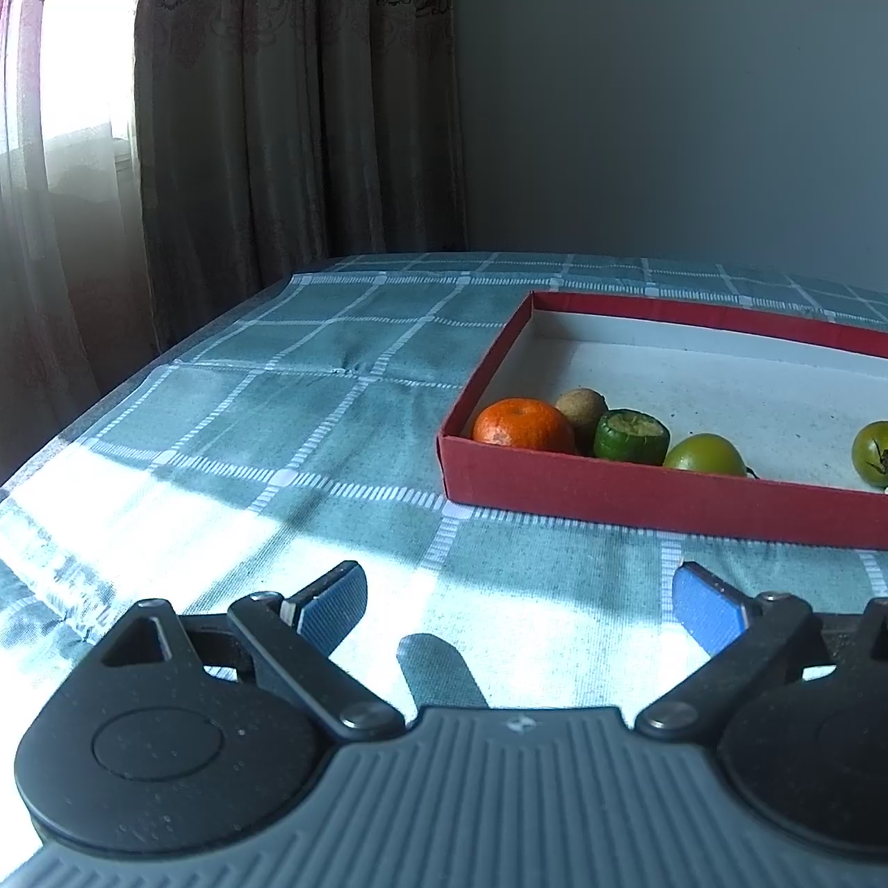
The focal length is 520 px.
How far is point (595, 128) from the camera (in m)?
1.01
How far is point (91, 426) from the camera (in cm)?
27.8
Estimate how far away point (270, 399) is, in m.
0.29
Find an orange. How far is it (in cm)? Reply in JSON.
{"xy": [524, 431], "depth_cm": 20.6}
